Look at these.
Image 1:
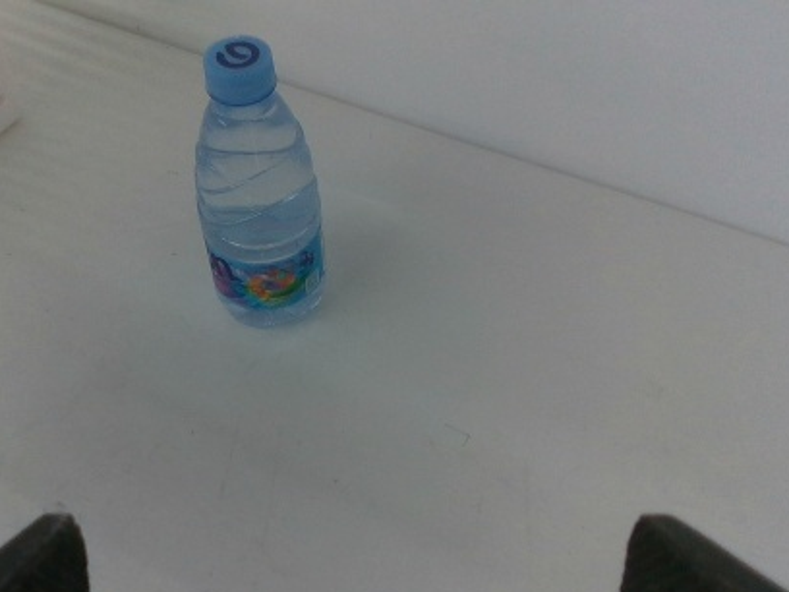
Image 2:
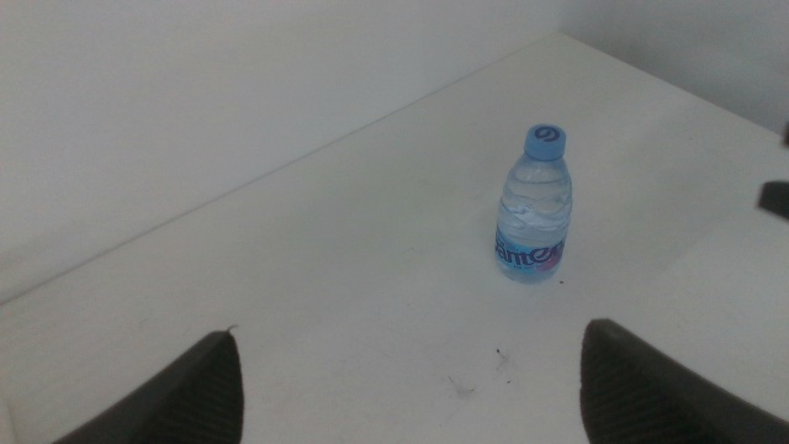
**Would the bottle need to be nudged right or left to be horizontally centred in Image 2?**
left

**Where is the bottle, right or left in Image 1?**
left

